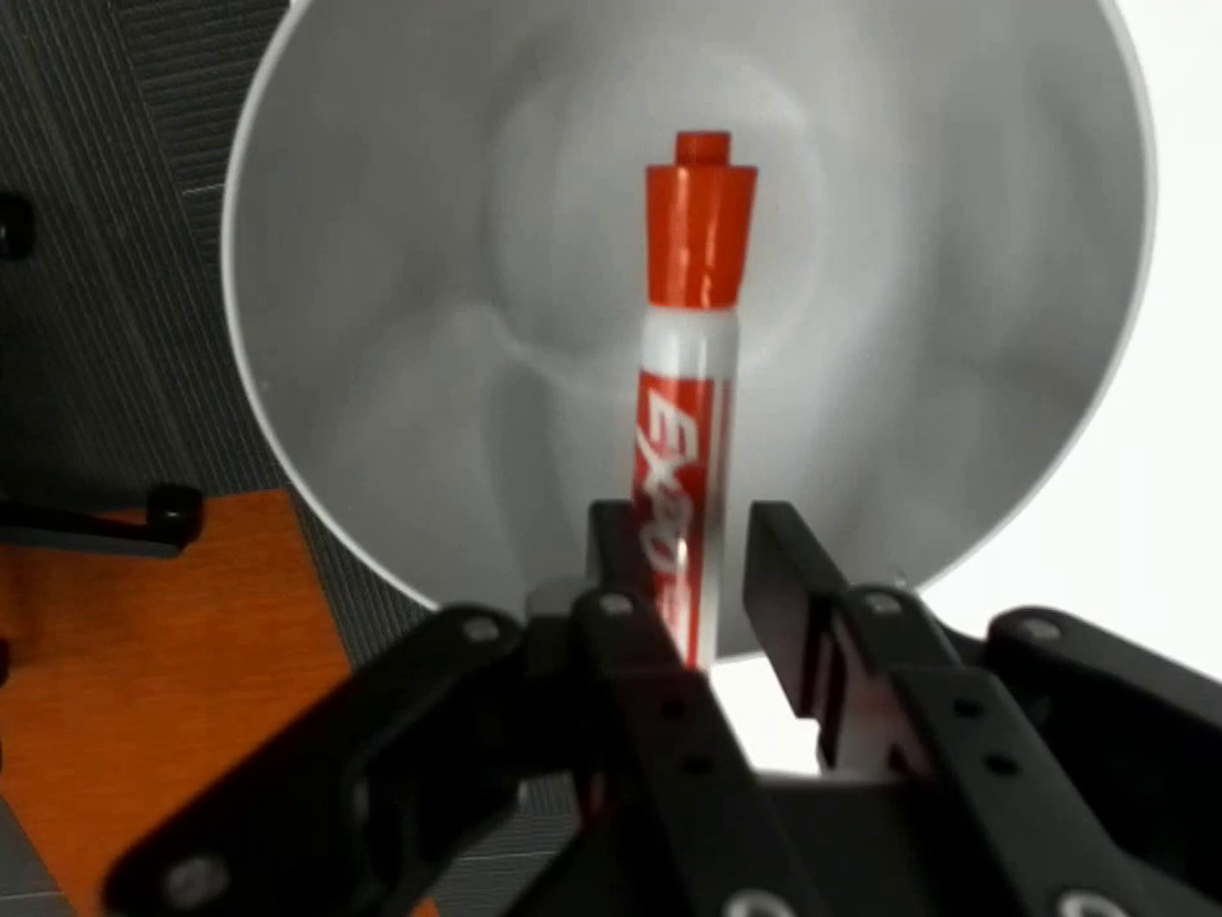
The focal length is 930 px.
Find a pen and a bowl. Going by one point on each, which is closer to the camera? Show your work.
Pen: at (695, 261), depth ~ 15.4 cm
Bowl: at (386, 331), depth ~ 22.9 cm
Depths: 15.4 < 22.9
Closer: pen
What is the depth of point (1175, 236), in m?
0.232
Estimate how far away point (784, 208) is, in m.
0.234
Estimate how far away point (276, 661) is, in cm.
124.6
